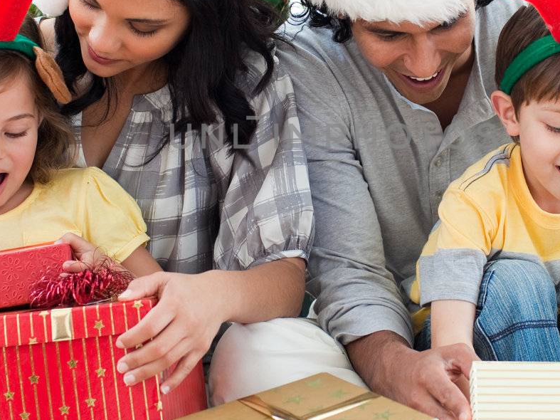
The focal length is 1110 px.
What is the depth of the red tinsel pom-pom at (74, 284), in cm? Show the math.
Edges: (29, 295), (132, 278)
Real span ≈ 12.9 cm
Span in the image = √((132 − 29)² + (295 − 278)²) = 104 px
Depth = focal length × real span / span in the image = 1110 × 12.9 / 104 = 137.7 cm
